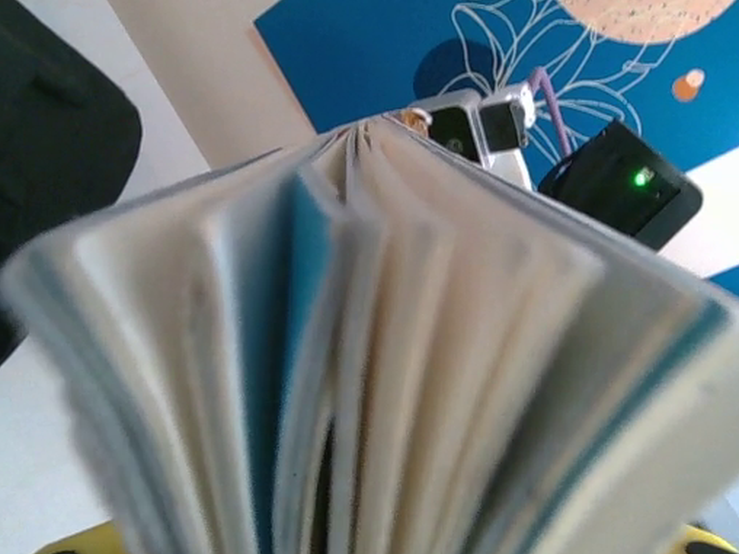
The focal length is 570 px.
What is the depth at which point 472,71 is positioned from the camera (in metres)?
0.666

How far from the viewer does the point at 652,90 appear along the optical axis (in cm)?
61.6

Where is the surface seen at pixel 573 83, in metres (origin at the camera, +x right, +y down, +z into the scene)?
(0.229, -0.217, 0.636)

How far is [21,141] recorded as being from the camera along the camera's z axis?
330mm

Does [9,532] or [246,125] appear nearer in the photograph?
[9,532]

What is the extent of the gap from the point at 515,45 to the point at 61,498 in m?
0.615

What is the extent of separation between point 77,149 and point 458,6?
462 mm

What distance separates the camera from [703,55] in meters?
0.594

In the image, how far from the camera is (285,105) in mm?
741

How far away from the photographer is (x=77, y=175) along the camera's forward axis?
371 mm

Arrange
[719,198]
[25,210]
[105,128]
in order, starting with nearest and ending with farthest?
[25,210] → [105,128] → [719,198]

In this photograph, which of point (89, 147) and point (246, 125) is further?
point (246, 125)

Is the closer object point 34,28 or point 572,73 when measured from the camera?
point 34,28

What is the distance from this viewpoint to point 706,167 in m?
0.623

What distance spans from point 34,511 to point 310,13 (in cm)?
59.5

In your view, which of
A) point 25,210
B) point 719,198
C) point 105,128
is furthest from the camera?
point 719,198

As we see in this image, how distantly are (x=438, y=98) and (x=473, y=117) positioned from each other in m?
0.030

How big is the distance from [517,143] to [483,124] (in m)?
0.019

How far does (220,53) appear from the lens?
744 mm

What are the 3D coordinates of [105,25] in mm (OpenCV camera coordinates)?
(-317, -302, 683)

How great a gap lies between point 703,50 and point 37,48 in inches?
24.32

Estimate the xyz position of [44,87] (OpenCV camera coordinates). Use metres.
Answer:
(-0.208, -0.121, 0.364)

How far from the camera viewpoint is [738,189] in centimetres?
61.9
